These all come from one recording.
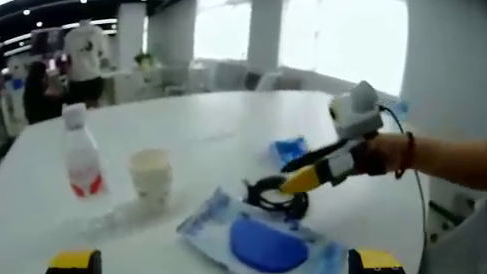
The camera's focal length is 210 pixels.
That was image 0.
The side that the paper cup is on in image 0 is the left.
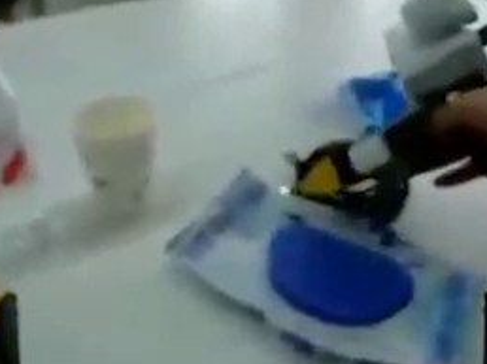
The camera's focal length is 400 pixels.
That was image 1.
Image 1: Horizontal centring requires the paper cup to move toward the right.
